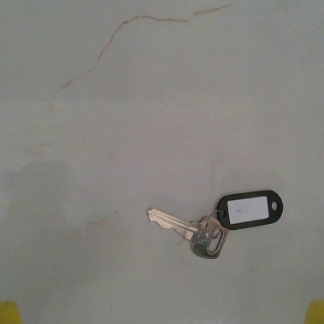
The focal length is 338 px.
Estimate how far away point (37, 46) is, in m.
0.170
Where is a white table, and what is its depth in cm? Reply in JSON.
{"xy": [55, 116], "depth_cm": 17.4}
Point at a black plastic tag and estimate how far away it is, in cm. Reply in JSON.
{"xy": [232, 221], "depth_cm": 20.6}
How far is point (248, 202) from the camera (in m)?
0.210
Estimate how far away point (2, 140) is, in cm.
16.6
